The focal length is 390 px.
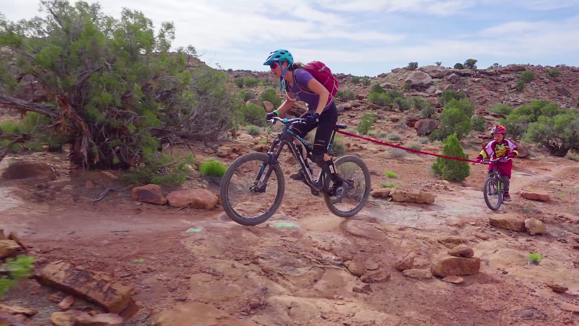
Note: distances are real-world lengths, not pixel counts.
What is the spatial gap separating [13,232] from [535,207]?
28.3 feet

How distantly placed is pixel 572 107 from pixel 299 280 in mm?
39229

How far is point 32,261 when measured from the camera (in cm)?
259

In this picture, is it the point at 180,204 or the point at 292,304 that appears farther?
the point at 180,204

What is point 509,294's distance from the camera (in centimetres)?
400

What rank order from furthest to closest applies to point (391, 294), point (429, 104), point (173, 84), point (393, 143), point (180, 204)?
point (429, 104), point (393, 143), point (173, 84), point (180, 204), point (391, 294)

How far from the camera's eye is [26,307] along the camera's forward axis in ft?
7.88

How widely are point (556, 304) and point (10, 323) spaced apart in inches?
180

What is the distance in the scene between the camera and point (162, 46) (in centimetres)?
612

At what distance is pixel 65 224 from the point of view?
409cm

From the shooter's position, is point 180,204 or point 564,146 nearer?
point 180,204

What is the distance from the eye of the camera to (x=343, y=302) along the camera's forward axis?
3385mm

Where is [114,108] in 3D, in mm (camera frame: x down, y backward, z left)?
(-738, -5340, 2366)

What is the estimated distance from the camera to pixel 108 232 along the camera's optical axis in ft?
12.9

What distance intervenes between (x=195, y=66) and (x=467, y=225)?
565 cm

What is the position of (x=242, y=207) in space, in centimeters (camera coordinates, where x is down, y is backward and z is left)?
(51, -458, 55)

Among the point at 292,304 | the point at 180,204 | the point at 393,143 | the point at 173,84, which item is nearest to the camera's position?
the point at 292,304

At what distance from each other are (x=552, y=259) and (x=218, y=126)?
19.3 feet

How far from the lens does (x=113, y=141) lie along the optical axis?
5586 mm

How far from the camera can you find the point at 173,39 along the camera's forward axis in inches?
245

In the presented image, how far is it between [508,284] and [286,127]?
2957 mm

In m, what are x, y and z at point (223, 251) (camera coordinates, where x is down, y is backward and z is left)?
(0.83, -3.72, 0.62)

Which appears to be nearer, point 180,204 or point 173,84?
point 180,204
